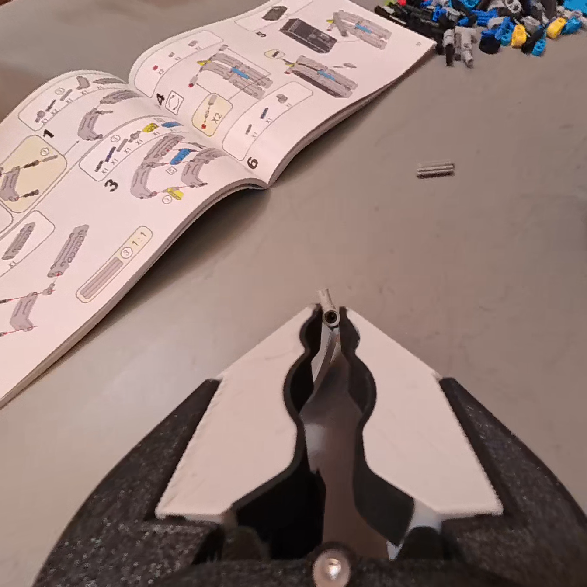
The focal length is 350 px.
Input: How far is pixel (327, 244) from where the picture was taken?
a) 34.6 inches
b) 8.1 inches
c) 3.9 inches
d) 16.7 inches
Output: b) 8.1 inches
Input: Tell me the distance between pixel (327, 244) and pixel (88, 390).
a) 11.9 inches
b) 5.5 inches
c) 2.5 inches
d) 25.8 inches
Output: b) 5.5 inches
Input: The short grey axle at (434, 169) — depth?
a) 8.8 inches
b) 5.7 inches
c) 3.7 inches
Output: a) 8.8 inches
Input: Judging from the image, how far is pixel (558, 356) from the open instruction booklet at (171, 151)?
a) 54.0 inches
b) 16.5 inches
c) 9.1 inches
d) 29.8 inches
Output: c) 9.1 inches
Input: what is distance of the open instruction booklet at (171, 151) to the camera
a) 14.8 inches
b) 8.4 inches
Output: b) 8.4 inches
Input: What is the depth value of the grey table at (462, 286)?
a) 14.0 inches
b) 7.3 inches
Output: b) 7.3 inches
Input: pixel (88, 390) further from lens than pixel (258, 415)
a) Yes
b) No
Output: a) Yes
